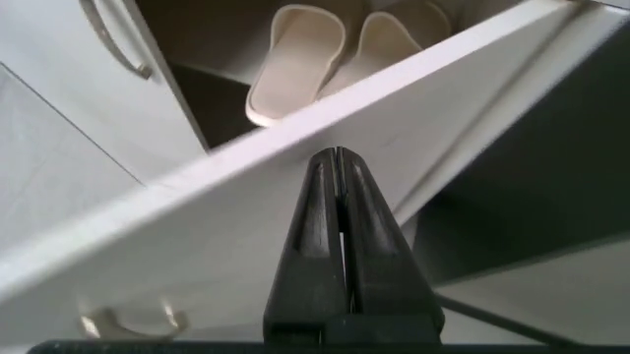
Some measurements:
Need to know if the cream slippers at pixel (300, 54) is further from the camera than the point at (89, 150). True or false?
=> false
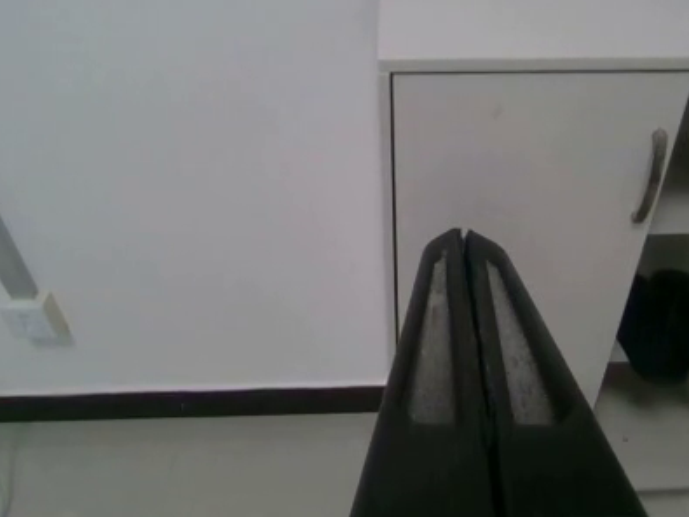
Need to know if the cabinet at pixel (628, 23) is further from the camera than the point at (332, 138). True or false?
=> false
